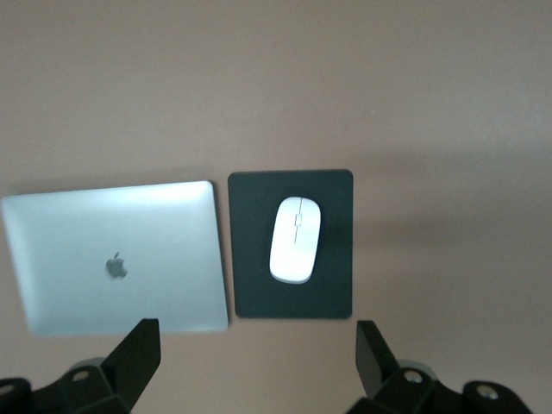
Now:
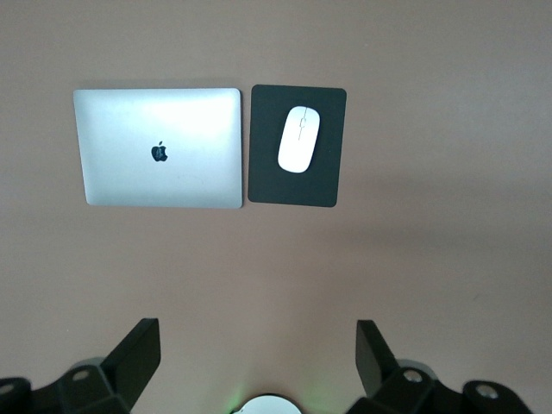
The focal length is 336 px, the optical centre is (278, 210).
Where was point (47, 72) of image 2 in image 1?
out of view
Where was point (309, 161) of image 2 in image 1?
[311, 268]
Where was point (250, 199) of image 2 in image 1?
[239, 317]
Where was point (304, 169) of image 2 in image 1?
[306, 277]
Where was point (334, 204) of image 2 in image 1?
[349, 315]
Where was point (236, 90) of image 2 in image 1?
[208, 182]
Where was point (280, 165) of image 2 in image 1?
[274, 273]
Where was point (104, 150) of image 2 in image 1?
[46, 268]
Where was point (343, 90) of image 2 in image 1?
[348, 172]
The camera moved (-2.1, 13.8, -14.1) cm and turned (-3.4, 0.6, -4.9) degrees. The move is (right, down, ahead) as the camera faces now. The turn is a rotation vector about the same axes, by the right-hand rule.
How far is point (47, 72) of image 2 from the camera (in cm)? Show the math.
Match in image 1: out of view, so can't triangulate
Estimated depth ≈ 59.6 cm
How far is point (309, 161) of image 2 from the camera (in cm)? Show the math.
Match in image 1: (311, 268)
Lens distortion: small
With the camera's turn undone = (311, 268) rotated by (3.4, -0.6, 4.9) degrees = (303, 250)
Parallax in y = 250 − 161 = 89 px
Pixels from centre = 250 − 210 = 40 px
Depth = (focal length × move down − pixels from centre × move ahead) ÷ parallax = (336 × 13.8 − 40 × (-14.1)) ÷ 89 = (4636.8 − (-564)) ÷ 89 = 5200.8 ÷ 89 = 58.4 cm
